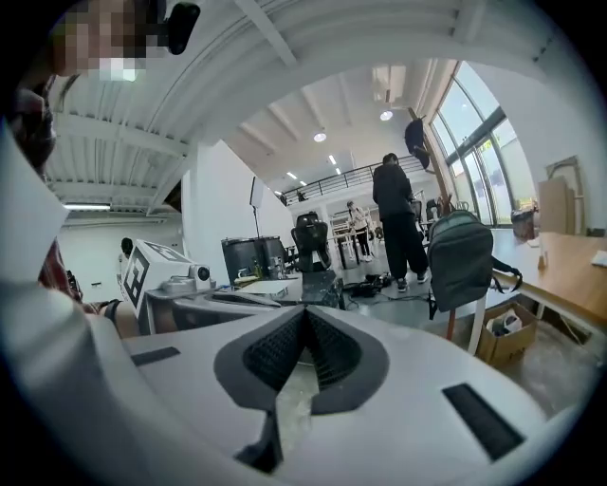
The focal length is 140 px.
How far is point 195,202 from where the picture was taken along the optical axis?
1431 millimetres

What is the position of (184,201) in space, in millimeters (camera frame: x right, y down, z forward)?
(-2086, -632, 2003)

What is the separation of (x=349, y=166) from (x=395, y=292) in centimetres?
644.5

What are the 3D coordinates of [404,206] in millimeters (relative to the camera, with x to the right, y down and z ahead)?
(1104, -353, 1382)

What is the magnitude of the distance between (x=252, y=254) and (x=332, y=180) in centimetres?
562.9

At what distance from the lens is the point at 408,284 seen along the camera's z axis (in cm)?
157.3

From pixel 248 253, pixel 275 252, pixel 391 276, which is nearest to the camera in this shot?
pixel 391 276

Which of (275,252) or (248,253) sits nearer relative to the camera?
(248,253)

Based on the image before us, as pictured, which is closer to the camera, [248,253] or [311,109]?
[248,253]

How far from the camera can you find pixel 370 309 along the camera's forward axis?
130.7cm

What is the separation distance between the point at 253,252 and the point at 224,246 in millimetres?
569

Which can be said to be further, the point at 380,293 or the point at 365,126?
the point at 365,126

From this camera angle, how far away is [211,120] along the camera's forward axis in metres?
1.314

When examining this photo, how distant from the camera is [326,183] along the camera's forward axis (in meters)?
6.583

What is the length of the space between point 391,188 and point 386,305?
4.234 ft

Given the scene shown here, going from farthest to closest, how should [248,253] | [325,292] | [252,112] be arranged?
[248,253] → [252,112] → [325,292]

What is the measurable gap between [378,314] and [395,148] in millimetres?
7488

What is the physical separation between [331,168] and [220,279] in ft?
21.758

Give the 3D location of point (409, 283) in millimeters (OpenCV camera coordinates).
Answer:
(1371, 594, 1593)

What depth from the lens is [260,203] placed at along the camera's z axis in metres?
2.053

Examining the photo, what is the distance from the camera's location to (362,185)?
593.6cm

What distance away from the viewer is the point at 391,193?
4.775 ft

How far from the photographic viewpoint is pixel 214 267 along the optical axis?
1.497 meters
